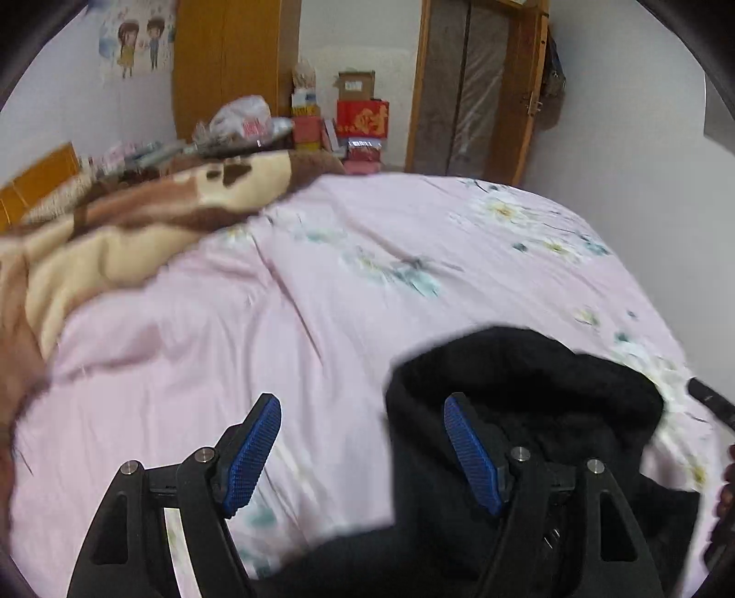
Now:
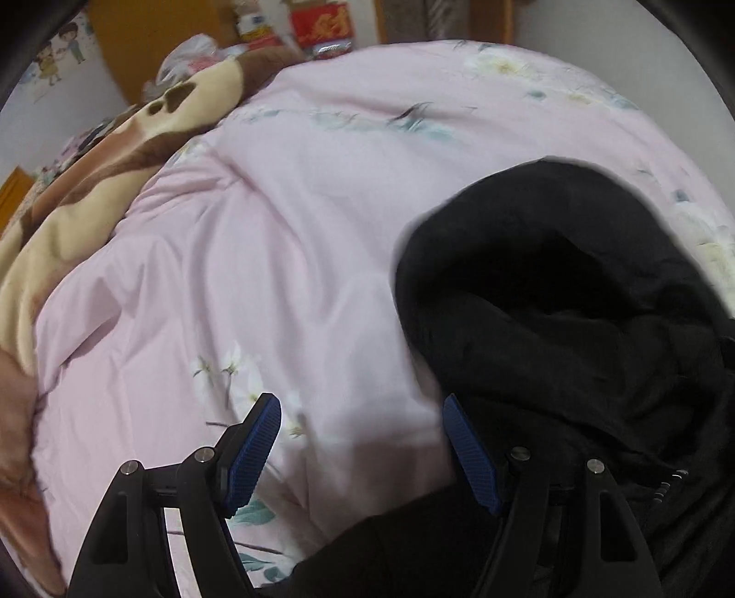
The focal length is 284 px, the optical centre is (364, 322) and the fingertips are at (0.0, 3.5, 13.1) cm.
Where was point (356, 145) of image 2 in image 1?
[369, 293]
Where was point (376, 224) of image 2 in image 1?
[373, 358]
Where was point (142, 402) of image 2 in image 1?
[175, 431]
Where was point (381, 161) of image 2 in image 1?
[384, 311]
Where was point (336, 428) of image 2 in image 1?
[331, 478]
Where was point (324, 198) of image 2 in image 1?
[342, 331]
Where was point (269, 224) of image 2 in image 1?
[300, 333]
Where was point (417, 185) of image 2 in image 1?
[404, 337]
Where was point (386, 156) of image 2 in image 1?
[388, 307]
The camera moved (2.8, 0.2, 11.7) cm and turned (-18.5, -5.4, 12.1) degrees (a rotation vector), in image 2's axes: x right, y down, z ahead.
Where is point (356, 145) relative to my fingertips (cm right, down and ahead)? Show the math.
Same point in image 1: (369, 293)
Lens distortion: too large to triangulate
Depth by eye ≈ 22.3 cm
Right of the camera ≈ -0.7 cm
Down from the camera ≈ -16.2 cm
Offset = (right, down, depth) - fingertips = (-0.7, -16.2, 22.3) - (0.0, 3.5, 13.1) = (-0.7, -19.7, 9.2) cm
If I closed now, would that point be between the fingertips? no
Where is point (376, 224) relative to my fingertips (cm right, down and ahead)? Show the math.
Same point in image 1: (373, 358)
Lens distortion: too large to triangulate
Depth by eye ≈ 19.8 cm
Right of the camera ≈ 0.9 cm
Down from the camera ≈ -7.1 cm
Offset = (right, down, depth) - fingertips = (0.9, -7.1, 19.8) - (0.0, 3.5, 13.1) = (0.9, -10.6, 6.7) cm
If I closed now, would that point be between the fingertips? no
